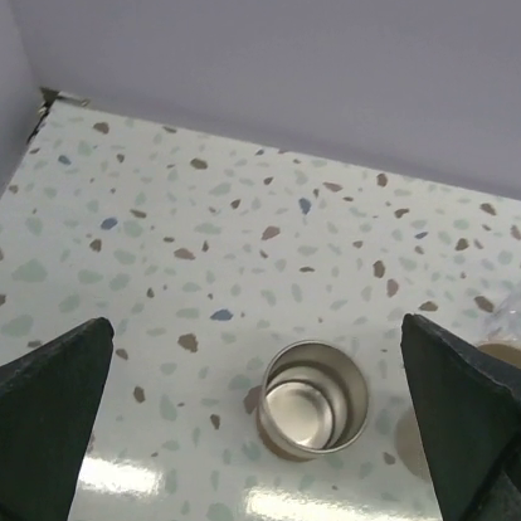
Does the cup at (x=315, y=395) appear on the left or right relative to the tool tip?
[A] left [B] right
Answer: B
Tell me how much farther the gripper must advance to line up with the cup at (x=315, y=395).
[A] 10.0 cm [B] 15.3 cm
Answer: A
